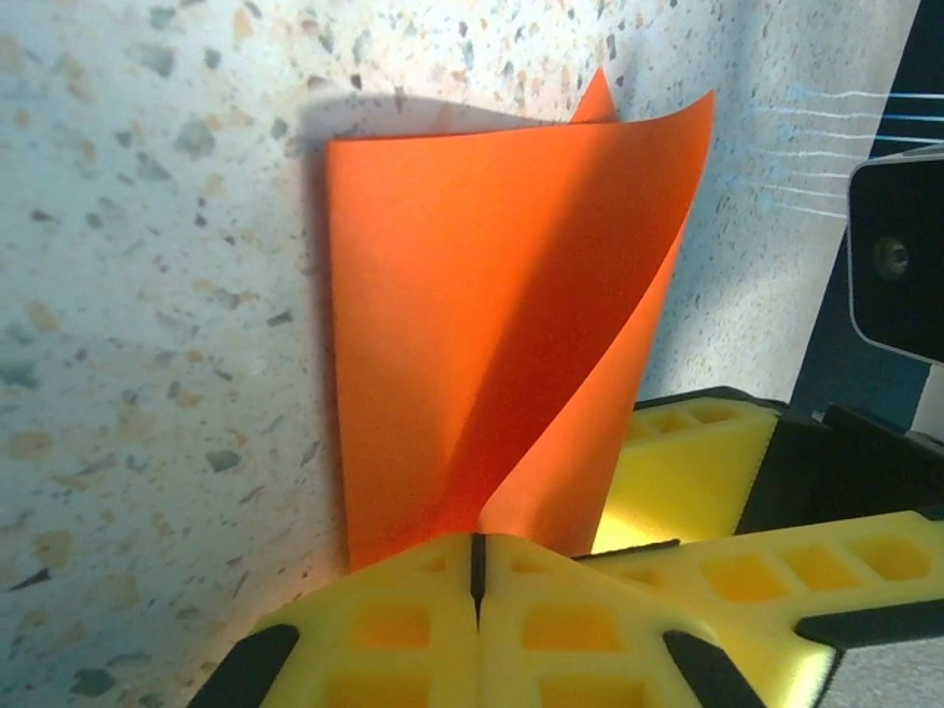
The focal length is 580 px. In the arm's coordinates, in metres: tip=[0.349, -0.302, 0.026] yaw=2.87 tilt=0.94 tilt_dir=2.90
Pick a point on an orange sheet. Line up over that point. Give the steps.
Orange sheet: at (503, 258)
Where the gripper would land: (439, 541)
Offset right in the image ≈ 0.020 m
Offset up in the image ≈ 0.045 m
Image right, in the arm's axes = (cos(yaw), sin(yaw)) = (cos(2.87), sin(2.87)) = (-0.963, 0.268)
Image up, in the arm's axes = (-sin(yaw), cos(yaw)) = (-0.268, -0.963)
Move = offset right * image right + offset up * image up = 0.020 * (-0.963, 0.268) + 0.045 * (-0.268, -0.963) = (-0.031, -0.038) m
Goal = tip + move = (0.349, -0.302) + (-0.031, -0.038) = (0.318, -0.340) m
Distance to move = sqrt((-0.031)^2 + (-0.038)^2) = 0.049 m
Lined up already (within 0.02 m)? 0.049 >= 0.02, so no
